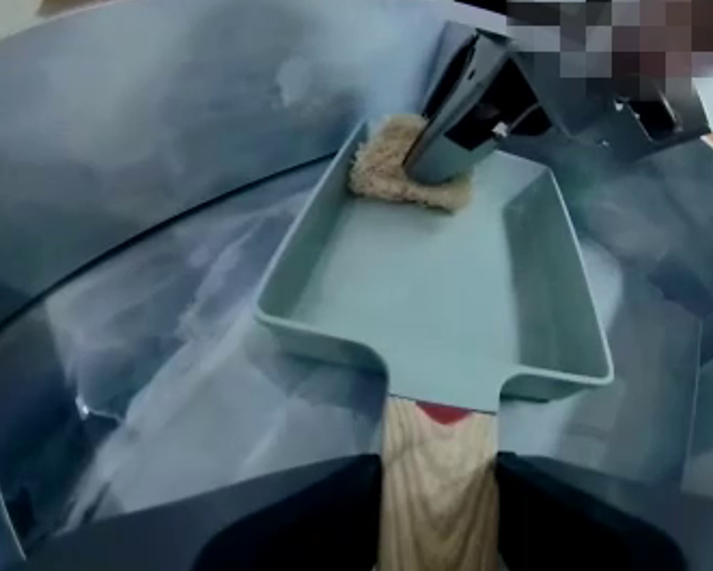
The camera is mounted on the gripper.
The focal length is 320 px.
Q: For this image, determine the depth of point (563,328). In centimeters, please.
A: About 15.8 centimetres.
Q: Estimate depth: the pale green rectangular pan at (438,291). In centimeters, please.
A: About 18.5 centimetres.
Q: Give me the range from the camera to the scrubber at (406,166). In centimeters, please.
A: About 21.1 centimetres.
